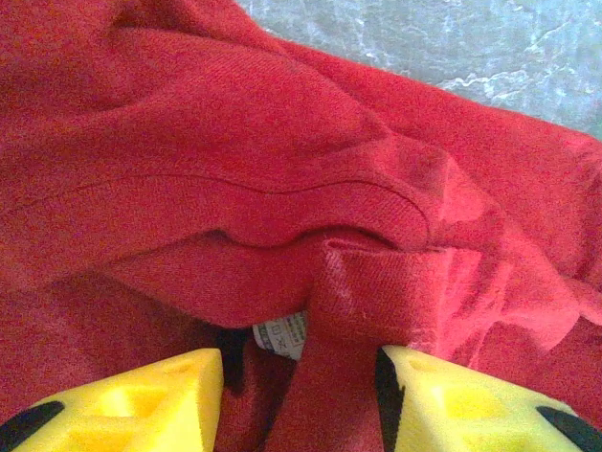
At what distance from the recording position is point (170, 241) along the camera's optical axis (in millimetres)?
102

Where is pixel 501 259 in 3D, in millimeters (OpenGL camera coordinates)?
(107, -18, -202)

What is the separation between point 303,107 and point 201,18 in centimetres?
3.8

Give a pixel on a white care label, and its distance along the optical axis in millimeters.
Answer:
[284, 335], 110 millimeters

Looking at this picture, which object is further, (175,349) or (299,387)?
(175,349)

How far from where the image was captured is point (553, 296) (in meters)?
0.234

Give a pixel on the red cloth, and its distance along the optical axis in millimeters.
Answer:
(232, 139), 107 millimeters

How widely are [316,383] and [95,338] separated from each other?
7.3 cm

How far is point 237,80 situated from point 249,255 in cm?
4.9

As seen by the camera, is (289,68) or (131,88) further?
(289,68)

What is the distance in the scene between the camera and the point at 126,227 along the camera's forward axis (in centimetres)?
9.7

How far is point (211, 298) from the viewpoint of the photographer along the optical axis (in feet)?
0.356

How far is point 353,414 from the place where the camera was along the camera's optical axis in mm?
98

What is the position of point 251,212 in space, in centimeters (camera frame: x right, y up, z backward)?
(-1.5, 0.4, -11.0)

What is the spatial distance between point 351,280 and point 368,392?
3.0 centimetres

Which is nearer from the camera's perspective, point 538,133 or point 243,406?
point 243,406

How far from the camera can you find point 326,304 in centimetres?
9.6

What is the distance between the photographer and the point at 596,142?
0.907 ft

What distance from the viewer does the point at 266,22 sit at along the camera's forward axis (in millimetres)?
132
